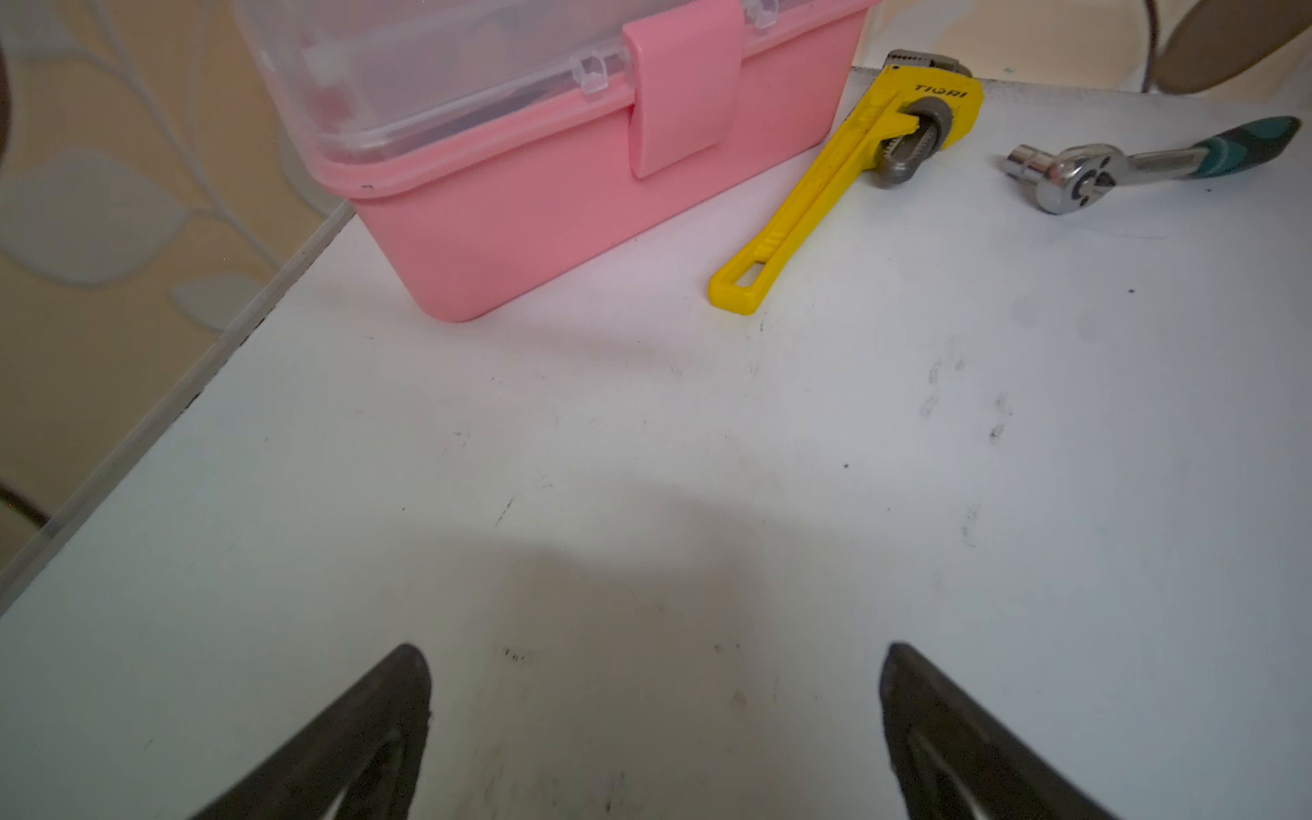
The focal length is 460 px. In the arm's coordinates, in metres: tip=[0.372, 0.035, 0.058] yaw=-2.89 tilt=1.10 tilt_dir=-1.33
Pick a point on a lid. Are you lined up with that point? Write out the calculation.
Lid: at (385, 75)
Where the gripper would land, going straight down: (653, 697)
Error right in the picture ≈ -0.082 m
Error up in the picture ≈ 0.145 m
Picture right, in the arm's axes = (cos(yaw), sin(yaw)) = (cos(-2.89), sin(-2.89)) = (-0.969, -0.249)
Picture up, in the arm's axes = (-sin(yaw), cos(yaw)) = (0.249, -0.969)
Move = error right · picture right + error up · picture up = -0.082 · (-0.969, -0.249) + 0.145 · (0.249, -0.969) = (0.116, -0.120) m
New position = tip + move = (0.372, 0.035) + (0.116, -0.120) = (0.488, -0.085) m
Length of the move = √(0.116² + (-0.120)²) = 0.167 m
Lined up (within 0.02 m)? 0.167 ≥ 0.02, so no
